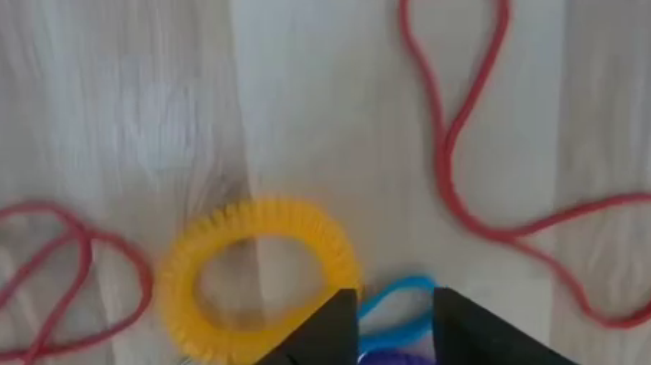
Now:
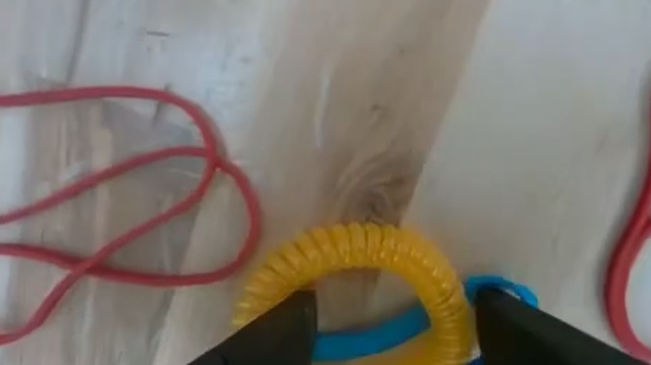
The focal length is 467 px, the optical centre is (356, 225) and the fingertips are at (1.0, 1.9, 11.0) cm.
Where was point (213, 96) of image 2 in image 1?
[60, 189]
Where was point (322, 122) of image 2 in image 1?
[153, 173]
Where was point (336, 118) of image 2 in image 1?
[160, 163]
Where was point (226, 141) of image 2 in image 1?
[90, 216]
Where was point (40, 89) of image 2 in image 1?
out of view
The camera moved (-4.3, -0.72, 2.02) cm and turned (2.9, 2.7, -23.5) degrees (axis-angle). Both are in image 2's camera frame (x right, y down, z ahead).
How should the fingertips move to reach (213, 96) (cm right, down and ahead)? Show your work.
In image 1: (60, 189)
Lens distortion: small
With the camera's turn undone = (60, 189) rotated by (-2.9, -2.7, 23.5) degrees = (67, 90)
Disparity in x = 67 - 213 = -146 px
Pixels from centre = 67 - 356 = -289 px
Depth = (focal length · move right - pixels from centre · move ahead) / disparity = (467 · (-4.3) - (-289) · 2.02) / (-146) = (-2008.1 - (-583.78)) / (-146) = -1424.32 / (-146) = 9.8 cm
Right of the camera = (x - centre x) · depth / focal length = (213 - 356) · 9.8 / 467 = -3.0 cm
Down from the camera = (y - centre y) · depth / focal length = (96 - 225) · 9.8 / 467 = -2.7 cm
From the fingertips = (right, down, depth) - fingertips = (-3.0, -2.7, 9.8) - (1.0, 1.9, 11.0) = (-4.0, -4.6, -1.2) cm
Between the fingers? no
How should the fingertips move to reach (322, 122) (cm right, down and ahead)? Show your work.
In image 1: (153, 173)
Lens distortion: small
With the camera's turn undone = (153, 173) rotated by (-2.9, -2.7, 23.5) degrees = (162, 114)
Disparity in x = 162 - 322 = -160 px
Pixels from centre = 162 - 356 = -194 px
Depth = (focal length · move right - pixels from centre · move ahead) / disparity = (467 · (-4.3) - (-194) · 2.02) / (-160) = (-2008.1 - (-391.88)) / (-160) = -1616.22 / (-160) = 10.1 cm
Right of the camera = (x - centre x) · depth / focal length = (322 - 356) · 10.1 / 467 = -0.7 cm
Down from the camera = (y - centre y) · depth / focal length = (122 - 225) · 10.1 / 467 = -2.2 cm
From the fingertips = (right, down, depth) - fingertips = (-0.7, -2.2, 10.1) - (1.0, 1.9, 11.0) = (-1.7, -4.1, -0.9) cm
Between the fingers? no
